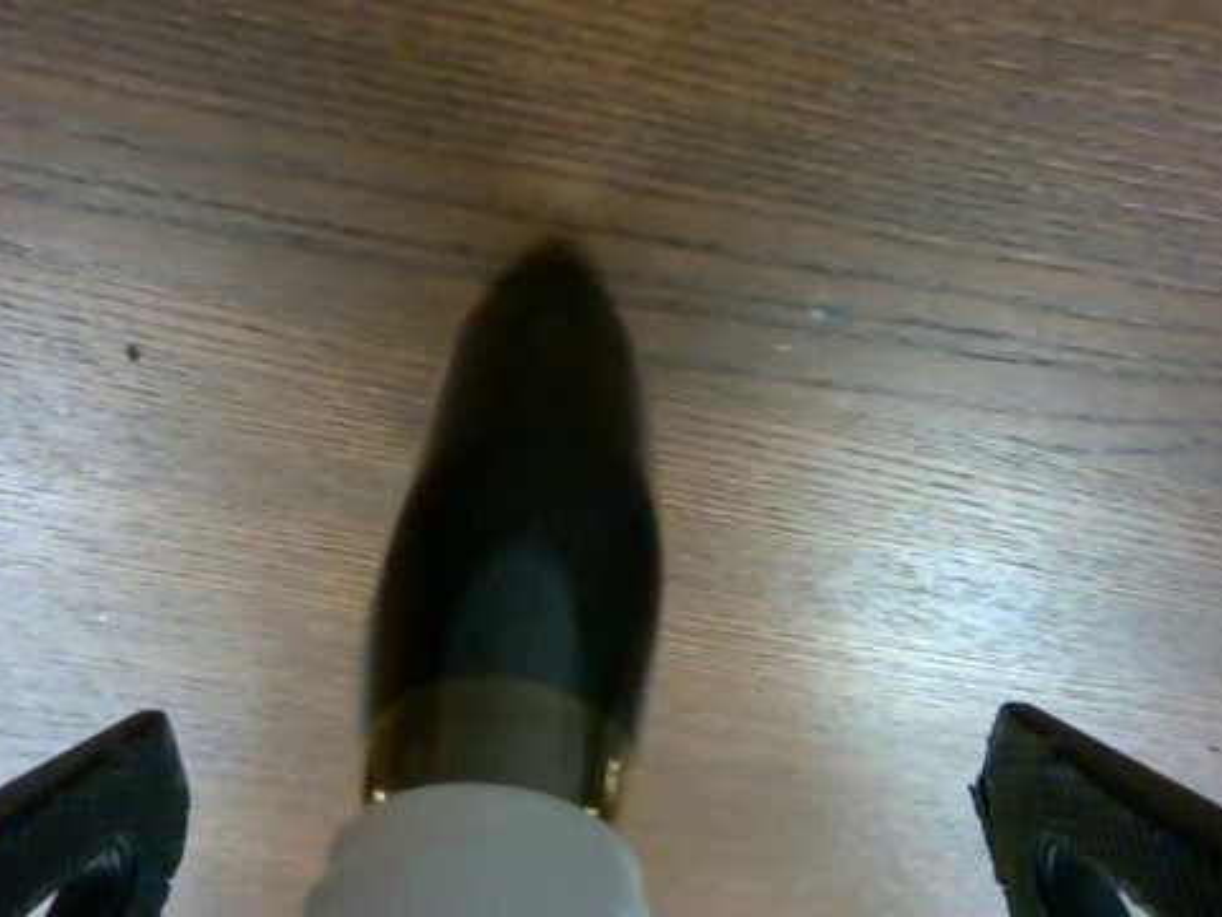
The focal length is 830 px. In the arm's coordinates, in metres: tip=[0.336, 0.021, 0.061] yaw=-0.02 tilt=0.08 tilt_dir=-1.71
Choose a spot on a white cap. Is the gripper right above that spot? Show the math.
White cap: at (462, 849)
Where the gripper would land: (591, 438)
Error right in the image: about -0.009 m
Error up in the image: about 0.019 m (as if seen from straight overhead; perspective puts the point's pixel below the landing spot)
Image right, in the arm's axes = (cos(yaw), sin(yaw)) = (cos(-0.02), sin(-0.02)) = (1.000, -0.020)
Image up, in the arm's axes = (-sin(yaw), cos(yaw)) = (0.020, 1.000)
Move = error right * image right + error up * image up = -0.009 * (1.000, -0.020) + 0.019 * (0.020, 1.000) = (-0.009, 0.019) m
Target = tip + move = (0.336, 0.021) + (-0.009, 0.019) = (0.327, 0.040) m
Length of the move = sqrt((-0.009)^2 + 0.019^2) = 0.021 m
Lined up (within 0.02 m)? 0.021 >= 0.02, so no
